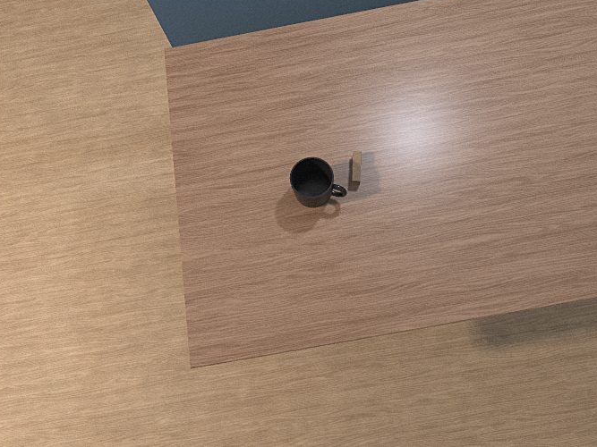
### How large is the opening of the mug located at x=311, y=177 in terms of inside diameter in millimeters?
approx. 78 mm

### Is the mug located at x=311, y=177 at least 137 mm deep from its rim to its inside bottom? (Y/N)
N

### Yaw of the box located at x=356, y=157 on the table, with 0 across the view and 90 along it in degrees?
approx. 86 deg

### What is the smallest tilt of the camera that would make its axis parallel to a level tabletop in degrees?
approx. 74 deg

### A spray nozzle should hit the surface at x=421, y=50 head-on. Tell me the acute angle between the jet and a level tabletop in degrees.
approx. 90 deg

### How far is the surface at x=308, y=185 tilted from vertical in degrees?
approx. 90 deg

